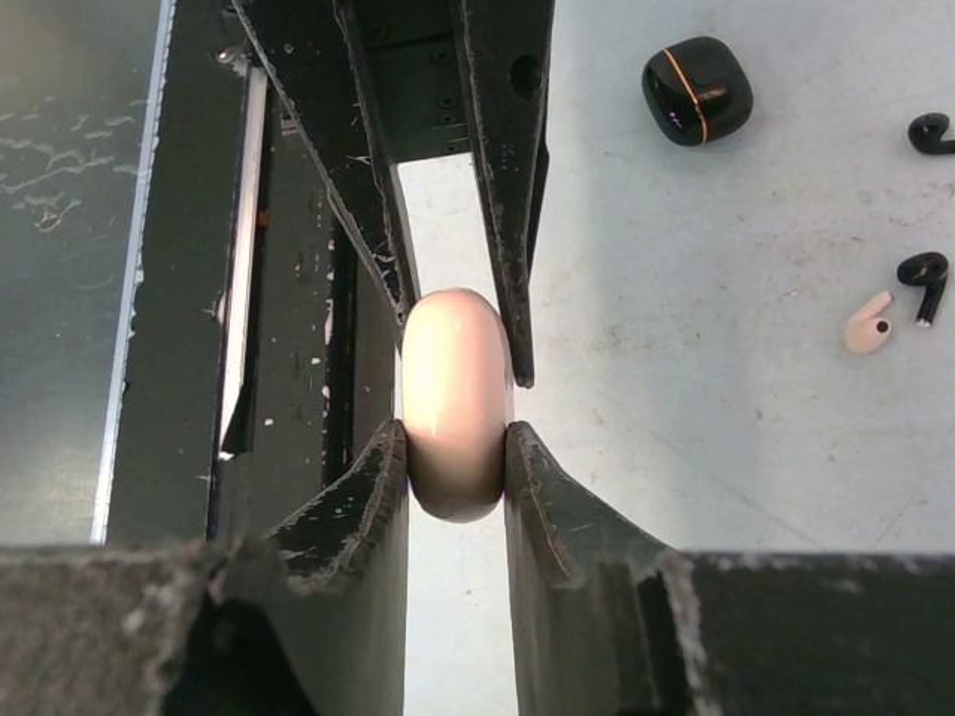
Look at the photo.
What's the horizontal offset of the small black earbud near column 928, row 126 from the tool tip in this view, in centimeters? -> Maybe 21.1 centimeters right.
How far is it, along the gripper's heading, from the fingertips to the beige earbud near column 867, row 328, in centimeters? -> I'd say 9.7 centimeters.
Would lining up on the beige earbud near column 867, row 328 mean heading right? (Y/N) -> Y.
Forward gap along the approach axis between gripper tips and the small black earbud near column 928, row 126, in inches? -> 7.2 inches.
